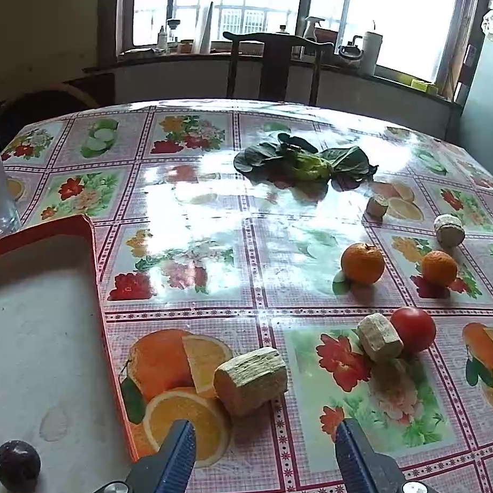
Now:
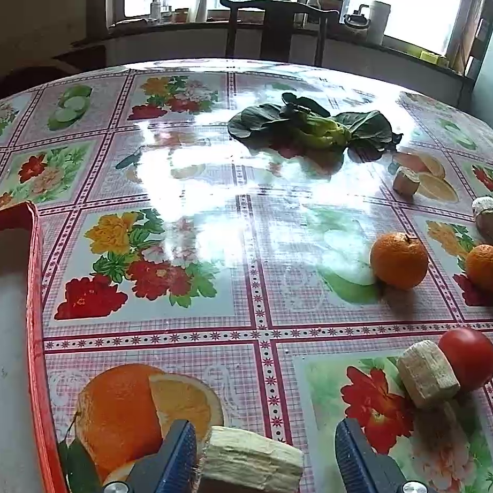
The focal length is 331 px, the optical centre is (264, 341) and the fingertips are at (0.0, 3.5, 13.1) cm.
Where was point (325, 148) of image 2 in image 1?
[311, 180]
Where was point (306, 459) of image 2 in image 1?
[290, 390]
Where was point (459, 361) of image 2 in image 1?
[405, 329]
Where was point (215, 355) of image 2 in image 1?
[228, 323]
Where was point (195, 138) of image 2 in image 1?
[207, 172]
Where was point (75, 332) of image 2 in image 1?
[125, 308]
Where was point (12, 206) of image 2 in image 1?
[60, 219]
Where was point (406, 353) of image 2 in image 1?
[362, 322]
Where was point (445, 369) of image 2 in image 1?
[389, 331]
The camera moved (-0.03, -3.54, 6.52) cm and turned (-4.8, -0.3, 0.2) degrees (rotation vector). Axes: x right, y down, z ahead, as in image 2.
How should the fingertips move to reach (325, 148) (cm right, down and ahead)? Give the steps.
Match in image 1: (311, 180)
Lens distortion: too large to triangulate
Estimated depth ≈ 26.5 cm
Right of the camera ≈ 5.6 cm
Down from the camera ≈ -17.9 cm
From the fingertips = (right, down, depth) - fingertips = (5.6, -17.9, 26.5) - (0.0, 3.5, 13.1) = (5.6, -21.4, 13.4) cm
Is that point where the fingertips would close? no
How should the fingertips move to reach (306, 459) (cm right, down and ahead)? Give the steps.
Match in image 1: (290, 390)
Lens distortion: small
Corrected for the turn = (290, 390) rotated by (4.8, 0.3, -0.2) degrees = (292, 362)
Disparity in y = 362 - 459 = -97 px
Pixels from centre = 362 - 341 = 21 px
Depth = (focal length × move down - pixels from centre × move ahead) / disparity = (331 × (-3.54) - 21 × 6.52) / (-97) = (-1171.74 - 136.92) / (-97) = -1308.66 / (-97) = 13.5 cm
Right of the camera ≈ 1.8 cm
Down from the camera ≈ 5.1 cm
From the fingertips = (right, down, depth) - fingertips = (1.8, 5.1, 13.5) - (0.0, 3.5, 13.1) = (1.8, 1.6, 0.4) cm
Is that point where the fingertips would close? maybe
